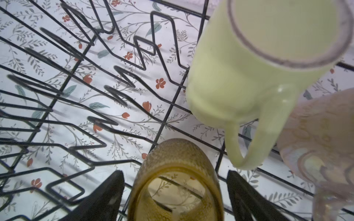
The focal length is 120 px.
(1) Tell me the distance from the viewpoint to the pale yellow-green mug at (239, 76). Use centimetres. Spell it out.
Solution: Seven centimetres.
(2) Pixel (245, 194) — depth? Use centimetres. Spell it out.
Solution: Seven centimetres.
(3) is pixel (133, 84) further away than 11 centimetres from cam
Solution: Yes.
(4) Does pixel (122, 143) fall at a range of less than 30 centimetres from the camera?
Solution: Yes.
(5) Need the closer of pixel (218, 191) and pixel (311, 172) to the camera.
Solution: Pixel (218, 191).
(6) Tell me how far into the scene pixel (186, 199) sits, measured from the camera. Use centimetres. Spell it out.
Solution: Sixteen centimetres.
